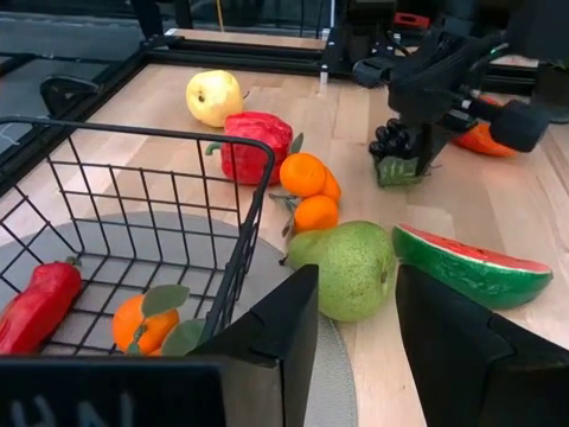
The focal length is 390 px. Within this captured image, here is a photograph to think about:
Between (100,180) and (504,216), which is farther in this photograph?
(100,180)

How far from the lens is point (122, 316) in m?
0.28

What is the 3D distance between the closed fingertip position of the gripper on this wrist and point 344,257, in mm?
174

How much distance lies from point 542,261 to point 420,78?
0.22 meters

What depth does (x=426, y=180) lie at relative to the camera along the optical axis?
18.10 inches

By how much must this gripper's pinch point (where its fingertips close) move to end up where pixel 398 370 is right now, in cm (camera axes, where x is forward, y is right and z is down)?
(17.6, 6.7, 10.0)

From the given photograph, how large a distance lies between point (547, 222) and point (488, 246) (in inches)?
3.45

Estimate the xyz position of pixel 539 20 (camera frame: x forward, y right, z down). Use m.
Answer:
(0.231, 0.164, -0.124)

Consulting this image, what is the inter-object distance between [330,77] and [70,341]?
56.8 centimetres

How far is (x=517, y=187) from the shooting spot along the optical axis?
0.44m

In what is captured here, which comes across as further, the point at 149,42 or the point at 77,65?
the point at 77,65

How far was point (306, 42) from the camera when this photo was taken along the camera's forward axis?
2.642 feet

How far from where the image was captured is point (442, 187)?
449mm

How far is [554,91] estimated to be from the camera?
0.52m

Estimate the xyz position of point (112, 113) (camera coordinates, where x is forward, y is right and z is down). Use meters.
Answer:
(0.599, -0.255, -0.150)

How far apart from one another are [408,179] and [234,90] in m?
0.27

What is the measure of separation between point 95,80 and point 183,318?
0.49 metres

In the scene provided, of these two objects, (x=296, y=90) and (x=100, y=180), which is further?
(x=296, y=90)

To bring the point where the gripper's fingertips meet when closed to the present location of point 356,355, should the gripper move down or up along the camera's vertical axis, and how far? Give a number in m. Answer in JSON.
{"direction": "down", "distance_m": 0.091}

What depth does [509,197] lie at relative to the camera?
431 millimetres

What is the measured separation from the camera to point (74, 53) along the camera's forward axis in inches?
123.57

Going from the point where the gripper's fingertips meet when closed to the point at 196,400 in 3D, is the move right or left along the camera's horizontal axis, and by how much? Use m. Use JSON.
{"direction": "left", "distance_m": 0.029}

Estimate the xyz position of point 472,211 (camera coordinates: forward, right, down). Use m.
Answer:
(0.414, 0.212, -0.002)

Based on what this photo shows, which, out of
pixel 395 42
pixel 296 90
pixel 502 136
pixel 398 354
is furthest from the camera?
pixel 296 90

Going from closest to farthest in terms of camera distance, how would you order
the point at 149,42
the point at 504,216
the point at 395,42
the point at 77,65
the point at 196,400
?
the point at 196,400, the point at 504,216, the point at 395,42, the point at 149,42, the point at 77,65

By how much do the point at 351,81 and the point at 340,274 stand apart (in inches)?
19.71

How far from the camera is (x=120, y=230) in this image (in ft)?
1.35
